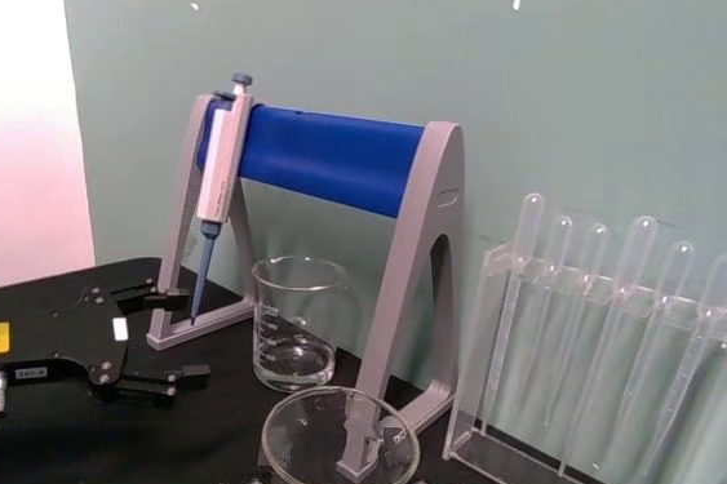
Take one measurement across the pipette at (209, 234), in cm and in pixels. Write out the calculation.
Actual size ≈ 23.8 cm
Edge pixels: (193, 322), (239, 73)
Apparent size = sqrt((239 - 193)^2 + (322 - 73)^2) = 253 px
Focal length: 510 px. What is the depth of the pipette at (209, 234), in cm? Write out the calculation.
Distance = focal length * actual size / apparent size = 510 * 23.8 / 253 = 48.0 cm
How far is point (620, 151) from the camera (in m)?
0.355
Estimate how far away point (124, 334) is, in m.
0.344
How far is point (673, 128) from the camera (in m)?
0.330
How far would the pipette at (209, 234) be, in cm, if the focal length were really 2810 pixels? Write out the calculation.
Distance = focal length * actual size / apparent size = 2810 * 23.8 / 253 = 264.3 cm
